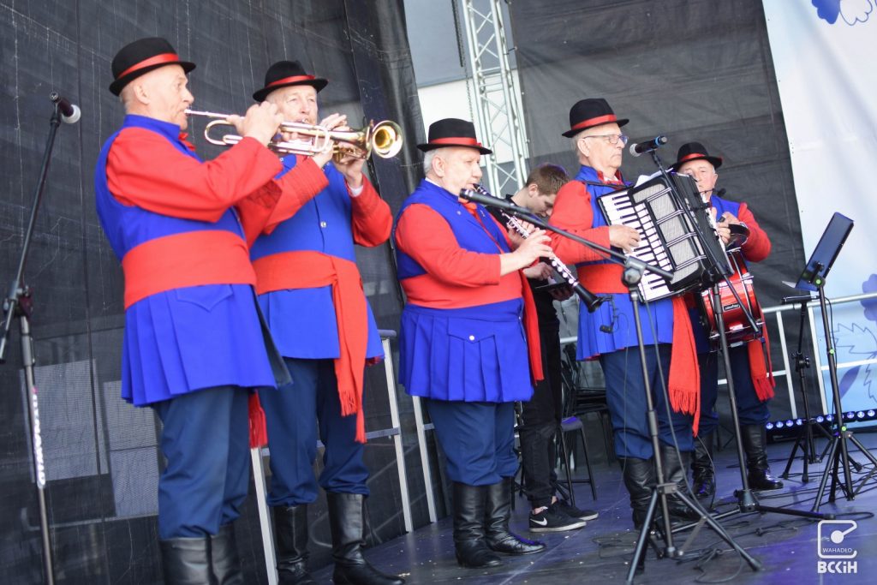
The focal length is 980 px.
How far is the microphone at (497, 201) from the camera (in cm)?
314.1
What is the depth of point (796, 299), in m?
5.227
